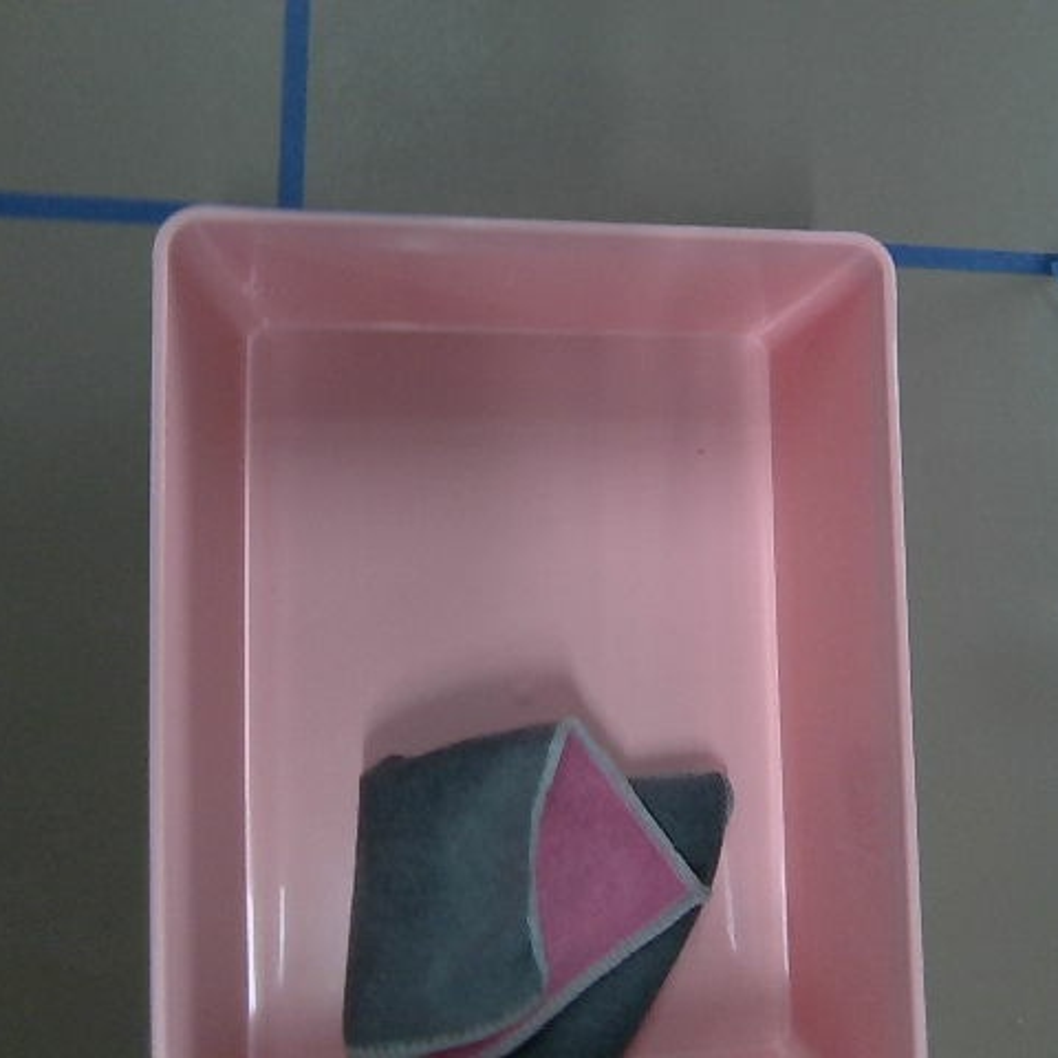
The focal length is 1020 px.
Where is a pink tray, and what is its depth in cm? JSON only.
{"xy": [845, 660], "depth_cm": 38.3}
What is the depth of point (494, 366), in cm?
43.1
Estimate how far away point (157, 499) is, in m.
0.308
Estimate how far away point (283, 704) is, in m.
0.408
